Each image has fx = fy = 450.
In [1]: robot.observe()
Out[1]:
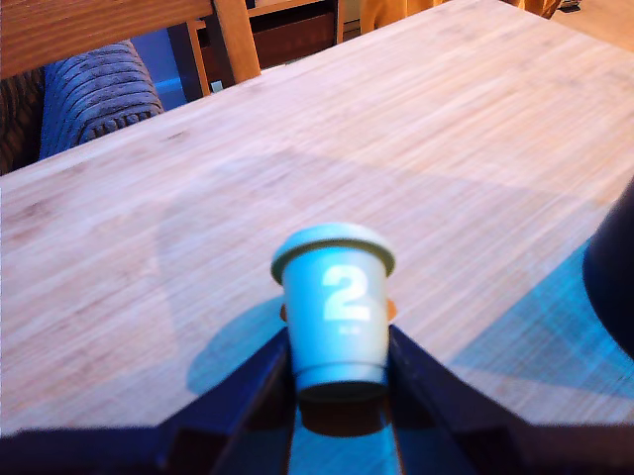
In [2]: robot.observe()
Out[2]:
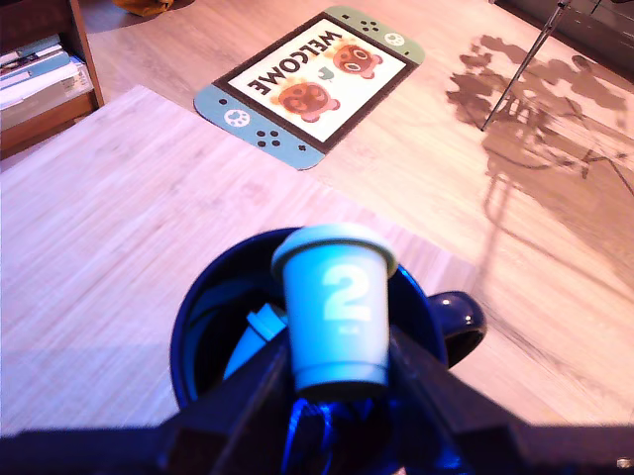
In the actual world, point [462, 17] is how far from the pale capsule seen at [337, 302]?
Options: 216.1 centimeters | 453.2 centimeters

216.1 centimeters

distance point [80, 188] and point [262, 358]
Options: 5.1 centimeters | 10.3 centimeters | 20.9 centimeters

20.9 centimeters

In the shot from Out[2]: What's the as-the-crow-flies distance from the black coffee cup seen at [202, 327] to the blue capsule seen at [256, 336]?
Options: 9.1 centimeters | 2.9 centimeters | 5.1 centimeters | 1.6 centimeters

2.9 centimeters

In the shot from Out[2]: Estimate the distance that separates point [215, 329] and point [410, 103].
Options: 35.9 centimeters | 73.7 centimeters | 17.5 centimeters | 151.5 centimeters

151.5 centimeters

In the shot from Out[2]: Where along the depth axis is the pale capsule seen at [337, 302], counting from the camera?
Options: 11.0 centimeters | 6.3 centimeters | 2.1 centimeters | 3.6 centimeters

11.0 centimeters

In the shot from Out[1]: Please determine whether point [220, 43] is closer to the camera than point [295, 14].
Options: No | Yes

Yes

